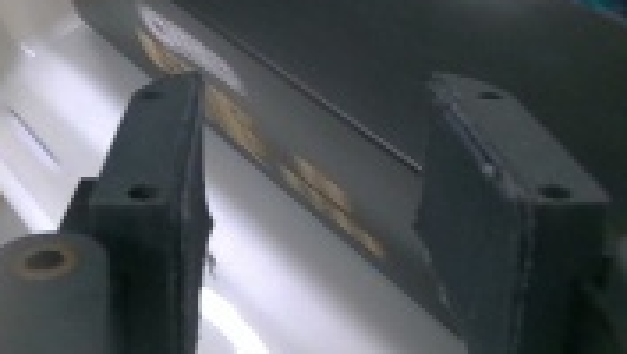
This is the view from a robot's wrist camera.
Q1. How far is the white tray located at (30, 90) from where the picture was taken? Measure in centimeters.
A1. Looks like 24 centimeters.

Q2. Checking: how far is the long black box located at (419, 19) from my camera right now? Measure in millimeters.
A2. The camera is 151 millimeters from the long black box located at (419, 19).

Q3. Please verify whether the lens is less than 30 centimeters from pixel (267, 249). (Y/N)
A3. Y.

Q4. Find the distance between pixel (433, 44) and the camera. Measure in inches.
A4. I'd say 6 inches.

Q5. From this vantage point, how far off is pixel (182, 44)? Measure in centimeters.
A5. 18 centimeters, roughly.

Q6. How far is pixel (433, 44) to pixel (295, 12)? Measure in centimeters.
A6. Somewhere around 3 centimeters.

